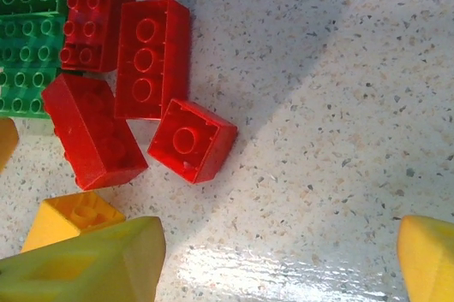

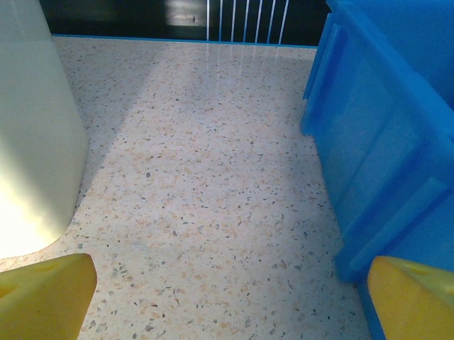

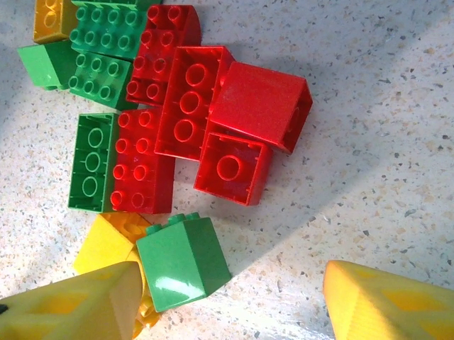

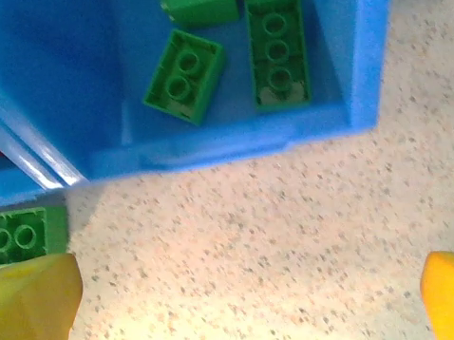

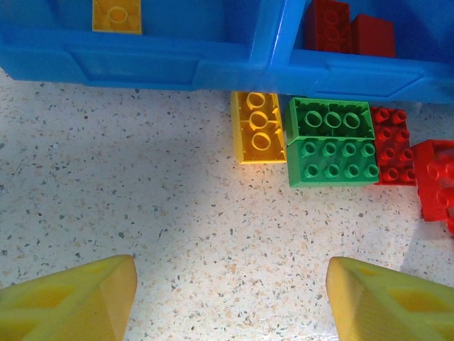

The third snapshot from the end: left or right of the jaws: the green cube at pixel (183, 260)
left

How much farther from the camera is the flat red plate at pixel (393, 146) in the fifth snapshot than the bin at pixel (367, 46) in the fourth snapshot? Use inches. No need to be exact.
3 inches

